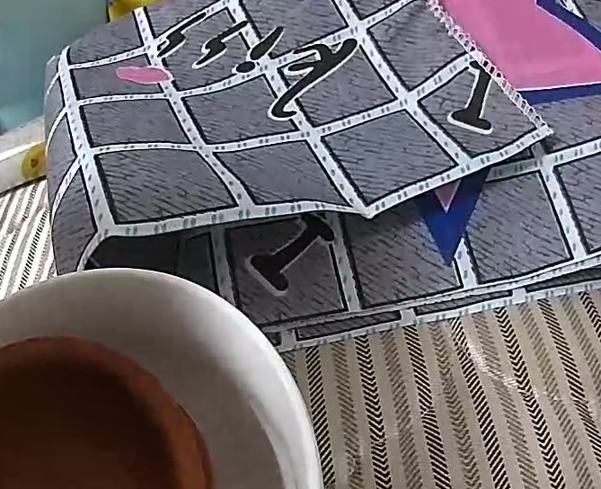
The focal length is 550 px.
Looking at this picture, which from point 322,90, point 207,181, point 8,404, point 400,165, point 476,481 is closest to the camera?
point 8,404

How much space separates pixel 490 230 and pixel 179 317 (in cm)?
11.2

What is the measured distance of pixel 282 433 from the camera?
104 millimetres

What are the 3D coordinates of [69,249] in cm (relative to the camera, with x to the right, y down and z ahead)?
(-6.4, -0.2, 14.7)

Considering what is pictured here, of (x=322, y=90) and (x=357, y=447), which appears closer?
(x=357, y=447)

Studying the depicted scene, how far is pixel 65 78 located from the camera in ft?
0.702

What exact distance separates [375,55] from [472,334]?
4.68 inches

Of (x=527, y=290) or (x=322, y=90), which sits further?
(x=322, y=90)

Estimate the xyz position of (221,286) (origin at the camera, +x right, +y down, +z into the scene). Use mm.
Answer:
(-26, 13, 180)

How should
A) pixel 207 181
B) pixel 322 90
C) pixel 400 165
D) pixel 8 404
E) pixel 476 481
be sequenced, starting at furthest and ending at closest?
pixel 322 90 > pixel 400 165 > pixel 207 181 > pixel 476 481 > pixel 8 404

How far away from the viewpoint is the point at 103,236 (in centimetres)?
13.4

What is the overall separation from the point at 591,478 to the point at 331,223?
0.388ft

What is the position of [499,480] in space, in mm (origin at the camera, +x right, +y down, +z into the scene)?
(55, 63, 134)

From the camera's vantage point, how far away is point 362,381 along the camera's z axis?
16.3 centimetres

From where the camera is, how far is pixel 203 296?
11.8 cm

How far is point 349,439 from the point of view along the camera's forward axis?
5.95 inches

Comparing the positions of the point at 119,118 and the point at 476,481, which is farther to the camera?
the point at 119,118

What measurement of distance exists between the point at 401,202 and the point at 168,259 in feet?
0.251

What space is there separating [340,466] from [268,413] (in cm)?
5.0

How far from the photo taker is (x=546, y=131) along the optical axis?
18.2 centimetres

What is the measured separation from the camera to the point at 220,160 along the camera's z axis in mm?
178

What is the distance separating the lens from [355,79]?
0.212 m

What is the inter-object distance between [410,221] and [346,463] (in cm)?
8.6
